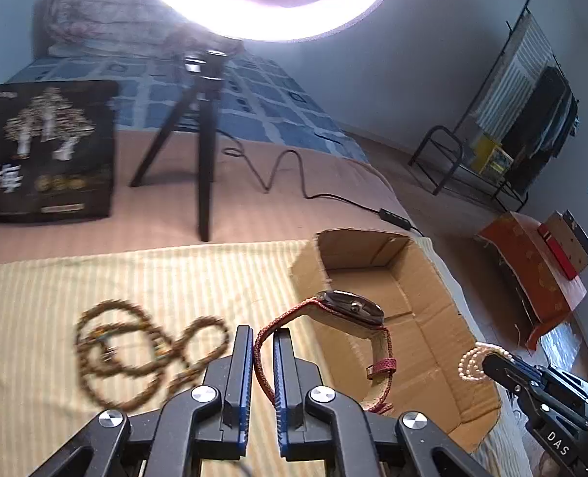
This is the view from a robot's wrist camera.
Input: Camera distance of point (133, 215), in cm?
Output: 31.1 cm
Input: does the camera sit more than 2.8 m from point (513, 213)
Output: No
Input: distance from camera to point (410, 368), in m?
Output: 0.302 m
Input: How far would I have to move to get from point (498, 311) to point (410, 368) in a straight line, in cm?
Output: 124.2 cm
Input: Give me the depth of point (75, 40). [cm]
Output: 61.3 cm
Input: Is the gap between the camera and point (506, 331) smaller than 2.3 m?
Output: Yes
